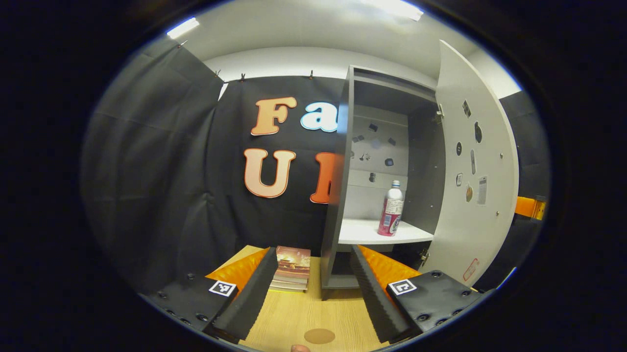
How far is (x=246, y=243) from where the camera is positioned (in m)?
0.855

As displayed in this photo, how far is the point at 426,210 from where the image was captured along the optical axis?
1.457ft

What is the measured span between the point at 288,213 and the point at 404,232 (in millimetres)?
583

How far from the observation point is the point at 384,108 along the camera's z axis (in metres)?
0.633

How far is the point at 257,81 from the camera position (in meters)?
0.892

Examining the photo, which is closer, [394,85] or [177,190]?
[394,85]

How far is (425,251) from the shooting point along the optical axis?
14.52 inches

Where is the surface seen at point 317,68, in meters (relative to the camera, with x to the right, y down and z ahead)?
(0.042, -0.939, 0.896)

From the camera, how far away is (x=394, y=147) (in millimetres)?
645

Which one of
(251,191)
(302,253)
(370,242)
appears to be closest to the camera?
(370,242)

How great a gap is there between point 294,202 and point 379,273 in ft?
2.437

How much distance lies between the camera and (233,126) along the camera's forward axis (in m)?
0.876

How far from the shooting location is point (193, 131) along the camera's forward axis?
2.382ft

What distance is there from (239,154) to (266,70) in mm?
819

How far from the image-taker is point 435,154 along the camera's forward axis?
42.9 cm

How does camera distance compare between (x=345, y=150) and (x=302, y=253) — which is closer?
(x=345, y=150)

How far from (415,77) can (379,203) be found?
4.298 feet

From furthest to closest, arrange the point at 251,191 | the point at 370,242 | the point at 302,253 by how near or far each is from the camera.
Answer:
the point at 251,191 > the point at 302,253 > the point at 370,242

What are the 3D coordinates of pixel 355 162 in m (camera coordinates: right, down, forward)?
(0.190, -0.079, 0.656)

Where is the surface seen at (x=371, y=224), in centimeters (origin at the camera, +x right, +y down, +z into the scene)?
(22.9, 20.0, 54.5)

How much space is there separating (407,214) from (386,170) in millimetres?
247

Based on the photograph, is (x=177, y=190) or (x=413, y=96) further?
(x=177, y=190)

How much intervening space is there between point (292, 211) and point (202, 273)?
839mm
